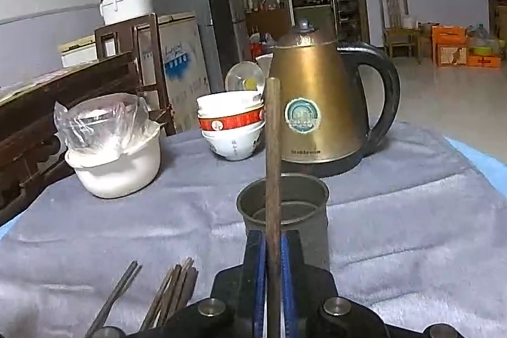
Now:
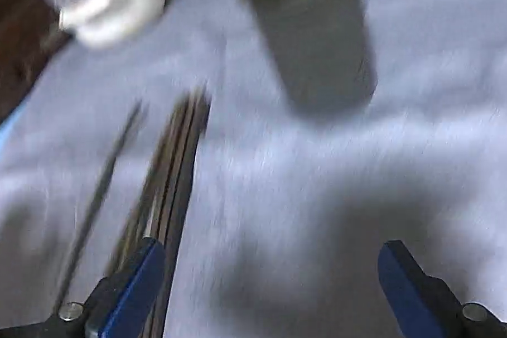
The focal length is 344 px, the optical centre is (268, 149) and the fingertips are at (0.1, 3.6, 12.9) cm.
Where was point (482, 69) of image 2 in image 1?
[416, 263]
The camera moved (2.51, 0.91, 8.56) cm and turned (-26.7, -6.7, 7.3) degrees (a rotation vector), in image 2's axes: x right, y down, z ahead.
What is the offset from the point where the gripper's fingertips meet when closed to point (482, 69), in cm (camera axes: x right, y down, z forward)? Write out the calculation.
Match in image 1: (416, 263)
Lens distortion: too large to triangulate
Estimated depth ≈ 23.3 cm
Right of the camera ≈ 17.3 cm
Down from the camera ≈ -6.4 cm
Offset = (right, down, depth) − fingertips = (17.3, -6.4, 23.3) − (0.1, 3.6, 12.9) = (17.2, -10.0, 10.4) cm
Is that point where the fingertips would close? no
